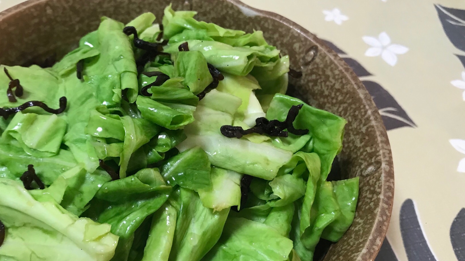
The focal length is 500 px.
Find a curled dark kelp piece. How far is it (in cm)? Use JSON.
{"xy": [267, 126], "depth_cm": 19.9}
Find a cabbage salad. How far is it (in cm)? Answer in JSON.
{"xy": [149, 185], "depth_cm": 18.1}
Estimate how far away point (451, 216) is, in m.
0.254
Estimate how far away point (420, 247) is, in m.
0.244
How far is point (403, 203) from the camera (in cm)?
25.6
